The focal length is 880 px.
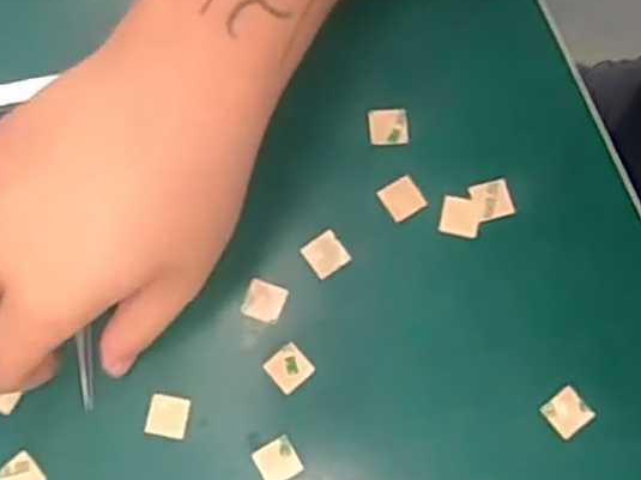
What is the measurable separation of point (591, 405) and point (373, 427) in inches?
3.41

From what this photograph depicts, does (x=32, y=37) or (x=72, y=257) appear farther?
(x=32, y=37)

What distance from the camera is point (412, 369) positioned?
0.353 meters

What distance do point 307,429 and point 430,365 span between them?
5.5cm

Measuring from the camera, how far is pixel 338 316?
0.356 m

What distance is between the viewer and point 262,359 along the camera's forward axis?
0.352 meters

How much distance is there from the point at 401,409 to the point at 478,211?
3.45 inches

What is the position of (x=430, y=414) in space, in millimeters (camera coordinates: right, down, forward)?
(43, 69, 350)

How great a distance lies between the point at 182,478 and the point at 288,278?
0.089 m

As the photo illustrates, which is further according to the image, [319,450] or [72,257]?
[319,450]

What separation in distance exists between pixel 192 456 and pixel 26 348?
9.0cm

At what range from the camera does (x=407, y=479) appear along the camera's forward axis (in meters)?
0.344

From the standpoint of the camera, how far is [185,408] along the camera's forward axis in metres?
0.346

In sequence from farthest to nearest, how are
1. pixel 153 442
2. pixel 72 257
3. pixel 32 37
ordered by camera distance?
1. pixel 32 37
2. pixel 153 442
3. pixel 72 257

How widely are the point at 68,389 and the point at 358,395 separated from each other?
115 millimetres

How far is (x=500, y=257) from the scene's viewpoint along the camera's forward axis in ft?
1.202

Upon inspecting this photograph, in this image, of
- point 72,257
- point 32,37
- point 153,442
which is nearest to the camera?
point 72,257

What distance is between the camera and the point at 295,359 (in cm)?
35.2

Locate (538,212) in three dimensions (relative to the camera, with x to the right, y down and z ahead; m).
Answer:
(0.091, -0.012, 0.370)

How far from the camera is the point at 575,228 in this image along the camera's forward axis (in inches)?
14.49

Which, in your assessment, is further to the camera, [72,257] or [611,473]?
[611,473]

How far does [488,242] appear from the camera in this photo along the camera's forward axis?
367mm

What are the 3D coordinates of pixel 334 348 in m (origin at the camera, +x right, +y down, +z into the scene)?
(0.006, 0.044, 0.354)
